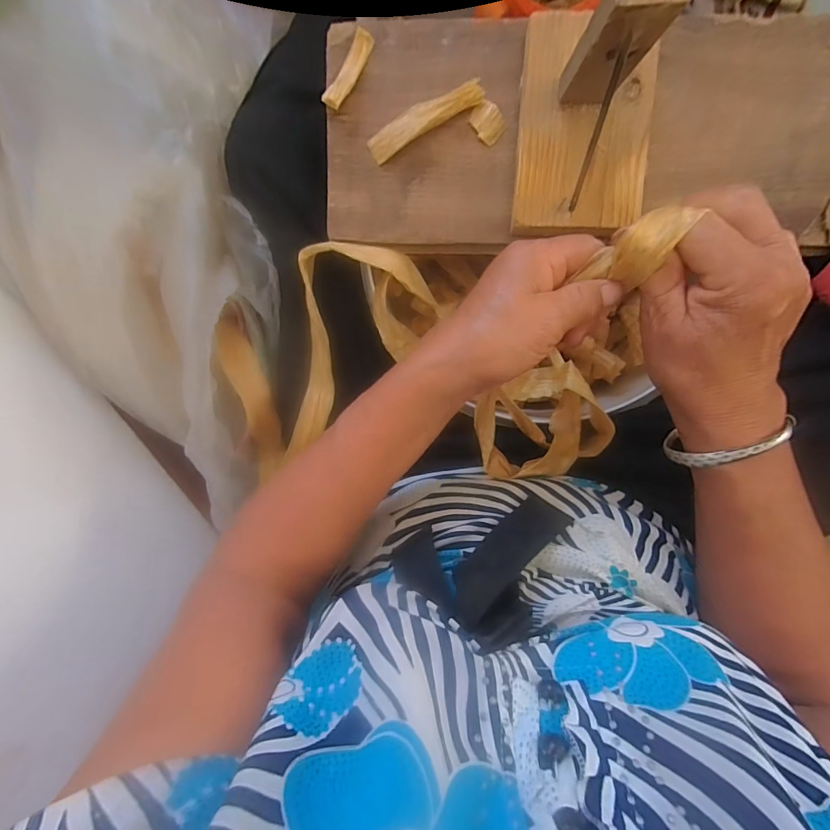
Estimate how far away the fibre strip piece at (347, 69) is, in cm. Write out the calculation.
Edges: (368, 31), (329, 109)
True size: about 6.4 cm
Size in the image = sqrt((368 - 329)^2 + (109 - 31)^2) = 87 px
Focal length: about 430 px
Depth = focal length * true size / size in the image = 430 * 6.4 / 87 = 31.6 cm
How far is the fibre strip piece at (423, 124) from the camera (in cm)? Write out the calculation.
Edges: (370, 152), (480, 83)
True size: about 9.6 cm
Size in the image = sqrt((480 - 370)^2 + (152 - 83)^2) = 130 px
Depth = focal length * true size / size in the image = 430 * 9.6 / 130 = 31.8 cm
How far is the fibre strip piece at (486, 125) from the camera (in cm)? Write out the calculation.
Edges: (474, 106), (499, 137)
True size: about 2.9 cm
Size in the image = sqrt((499 - 474)^2 + (137 - 106)^2) = 40 px
Depth = focal length * true size / size in the image = 430 * 2.9 / 40 = 31.2 cm
